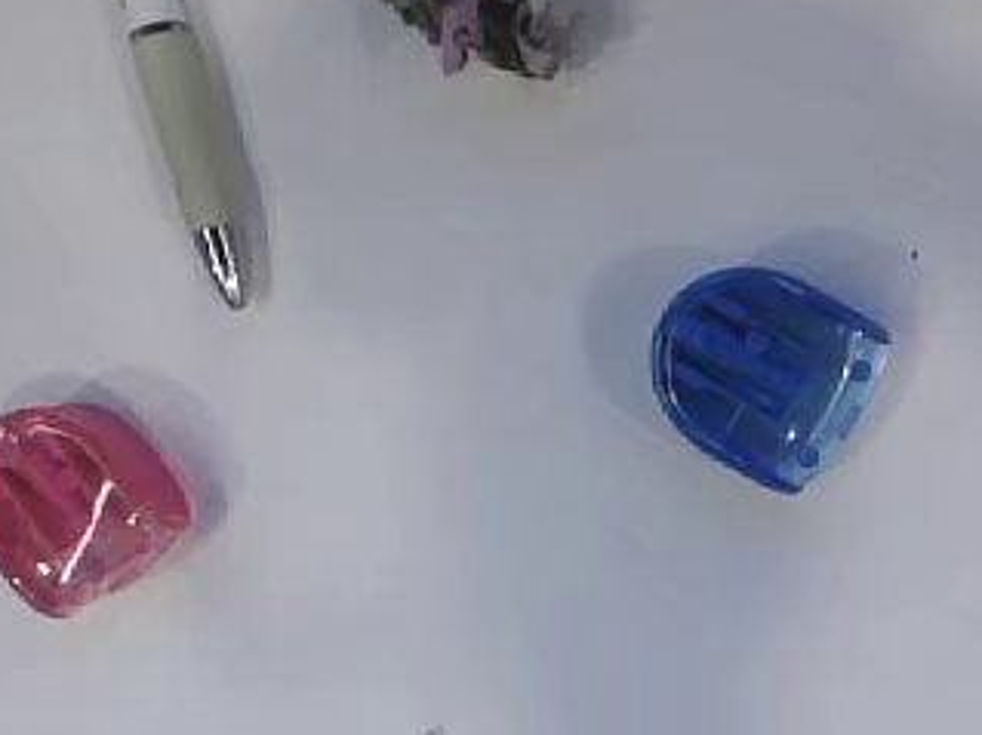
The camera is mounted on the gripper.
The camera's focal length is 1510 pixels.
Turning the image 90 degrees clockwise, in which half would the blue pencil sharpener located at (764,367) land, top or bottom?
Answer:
Bottom.
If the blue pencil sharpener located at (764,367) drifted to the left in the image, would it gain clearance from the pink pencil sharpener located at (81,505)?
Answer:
No.
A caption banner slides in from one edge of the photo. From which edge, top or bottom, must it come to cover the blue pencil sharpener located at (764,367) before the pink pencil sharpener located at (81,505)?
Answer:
Top.
